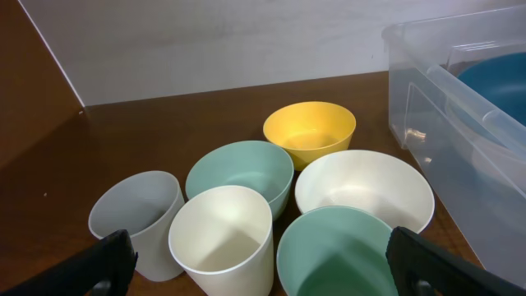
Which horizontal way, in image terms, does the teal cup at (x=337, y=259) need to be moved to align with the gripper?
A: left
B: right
A
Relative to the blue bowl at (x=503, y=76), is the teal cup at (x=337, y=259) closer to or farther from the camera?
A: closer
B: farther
A
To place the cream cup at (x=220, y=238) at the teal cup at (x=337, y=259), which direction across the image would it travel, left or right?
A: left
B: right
B
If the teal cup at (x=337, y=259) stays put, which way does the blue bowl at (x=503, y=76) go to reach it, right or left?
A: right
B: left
B
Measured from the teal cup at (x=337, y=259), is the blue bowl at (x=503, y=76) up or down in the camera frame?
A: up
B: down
A
